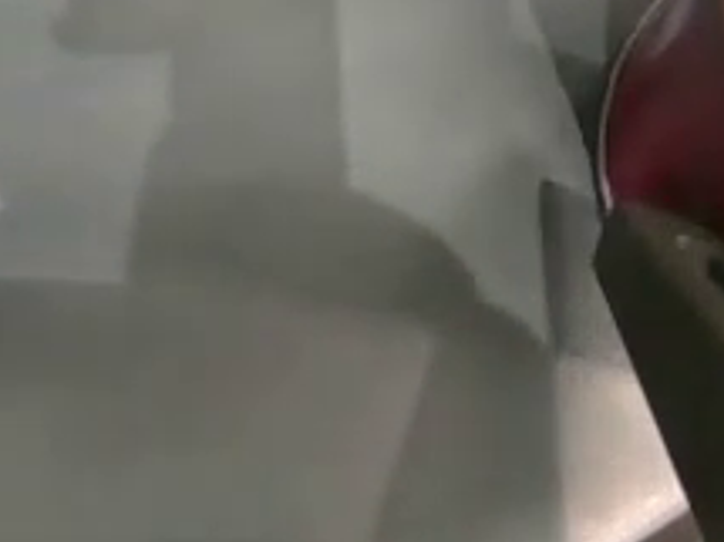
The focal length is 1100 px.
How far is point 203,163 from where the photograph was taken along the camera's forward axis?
0.479ft

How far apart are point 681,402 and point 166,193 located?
66 millimetres

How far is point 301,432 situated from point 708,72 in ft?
0.20

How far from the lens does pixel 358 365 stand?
142mm

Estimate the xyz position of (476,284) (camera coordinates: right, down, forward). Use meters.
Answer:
(0.013, 0.002, 0.146)

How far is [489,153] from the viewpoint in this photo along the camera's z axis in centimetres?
15.0

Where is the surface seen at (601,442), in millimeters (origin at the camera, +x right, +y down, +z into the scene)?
(28, 21, 143)

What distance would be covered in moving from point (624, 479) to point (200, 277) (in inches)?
2.24

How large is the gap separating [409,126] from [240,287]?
3.1 centimetres

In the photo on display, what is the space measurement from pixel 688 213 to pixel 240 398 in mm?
55

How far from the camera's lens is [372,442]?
14.0 cm

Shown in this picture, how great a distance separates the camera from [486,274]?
147 millimetres

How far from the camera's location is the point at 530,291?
0.15m

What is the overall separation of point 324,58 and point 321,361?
41 millimetres

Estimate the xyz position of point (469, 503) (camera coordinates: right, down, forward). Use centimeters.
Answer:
(1.2, 2.9, 14.0)

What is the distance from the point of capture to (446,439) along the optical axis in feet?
0.46

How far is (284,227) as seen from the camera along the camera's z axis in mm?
145

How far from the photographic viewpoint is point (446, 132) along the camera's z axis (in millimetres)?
150
